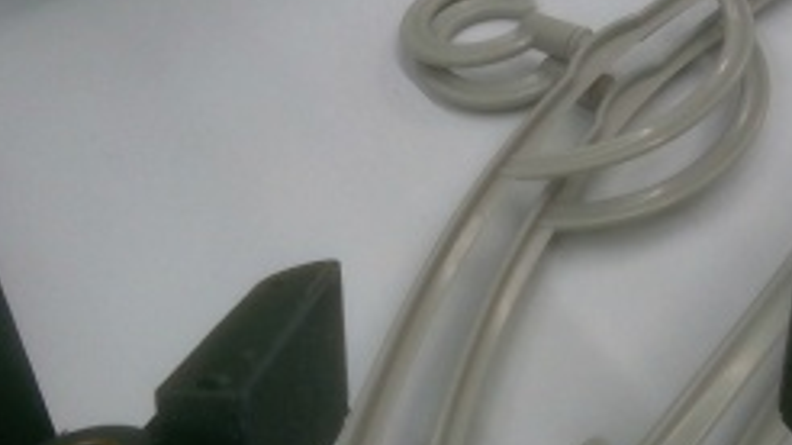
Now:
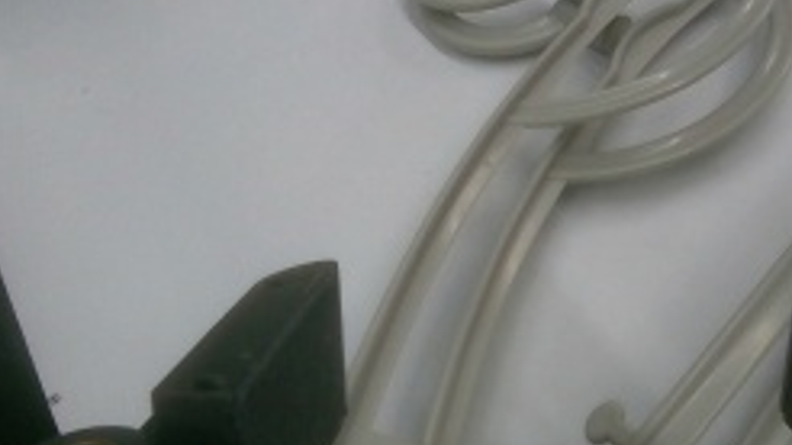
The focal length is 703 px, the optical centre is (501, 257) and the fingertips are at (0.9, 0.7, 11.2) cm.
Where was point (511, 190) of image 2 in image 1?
[502, 238]
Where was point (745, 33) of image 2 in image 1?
[720, 92]
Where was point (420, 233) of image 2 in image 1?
[418, 279]
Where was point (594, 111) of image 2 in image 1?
[580, 165]
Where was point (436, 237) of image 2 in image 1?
[433, 282]
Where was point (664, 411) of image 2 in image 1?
[649, 443]
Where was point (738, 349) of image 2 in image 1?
[717, 385]
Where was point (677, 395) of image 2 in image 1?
[662, 427]
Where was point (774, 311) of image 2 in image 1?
[751, 347]
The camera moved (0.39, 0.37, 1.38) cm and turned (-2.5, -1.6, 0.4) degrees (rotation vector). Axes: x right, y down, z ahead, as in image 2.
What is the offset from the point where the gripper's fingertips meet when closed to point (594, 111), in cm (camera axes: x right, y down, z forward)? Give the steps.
In image 1: (580, 165)
Lens distortion: small
Corrected for the turn = (580, 165) rotated by (2.5, 1.6, -0.4) degrees = (600, 133)
Disparity in y = 133 − 111 = 22 px
Pixels from centre = 133 − 257 = -124 px
Depth = (focal length × move down − pixels from centre × move ahead) ÷ disparity = (703 × 0.37 − (-124) × 1.38) ÷ 22 = (260.11 − (-171.12)) ÷ 22 = 431.23 ÷ 22 = 19.6 cm
Right of the camera = (x − centre x) × depth ÷ focal length = (594 − 501) × 19.6 ÷ 703 = 2.6 cm
Down from the camera = (y − centre y) × depth ÷ focal length = (111 − 257) × 19.6 ÷ 703 = -4.1 cm
Offset = (right, down, depth) − fingertips = (2.6, -4.1, 19.6) − (0.9, 0.7, 11.2) = (1.7, -4.8, 8.4) cm
Between the fingers? no
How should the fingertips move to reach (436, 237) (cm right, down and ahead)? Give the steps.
In image 1: (433, 282)
Lens distortion: small
Corrected for the turn = (433, 282) rotated by (2.5, 1.6, -0.4) degrees = (453, 252)
Disparity in x = 453 − 436 = 17 px
Pixels from centre = 453 − 501 = -48 px
Depth = (focal length × move right − pixels from centre × move ahead) ÷ disparity = (703 × 0.39 − (-48) × 1.38) ÷ 17 = (274.17 − (-66.24)) ÷ 17 = 340.41 ÷ 17 = 20.0 cm
Right of the camera = (x − centre x) × depth ÷ focal length = (436 − 501) × 20.0 ÷ 703 = -1.8 cm
Down from the camera = (y − centre y) × depth ÷ focal length = (237 − 257) × 20.0 ÷ 703 = -0.6 cm
Offset = (right, down, depth) − fingertips = (-1.8, -0.6, 20.0) − (0.9, 0.7, 11.2) = (-2.7, -1.3, 8.8) cm
Between the fingers? no
